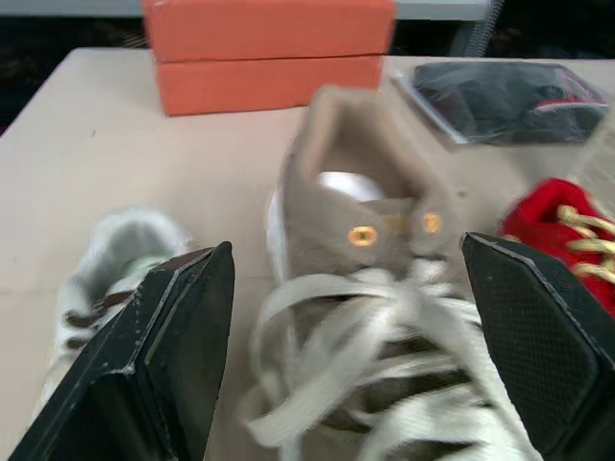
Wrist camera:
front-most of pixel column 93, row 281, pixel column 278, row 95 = pixel column 93, row 281
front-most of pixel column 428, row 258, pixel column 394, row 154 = pixel column 428, row 258
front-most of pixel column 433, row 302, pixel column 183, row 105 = pixel column 433, row 302
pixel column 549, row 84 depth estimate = 0.39 m
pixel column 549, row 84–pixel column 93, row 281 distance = 0.45 m
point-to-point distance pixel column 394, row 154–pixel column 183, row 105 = 0.23 m
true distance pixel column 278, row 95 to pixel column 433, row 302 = 0.28 m
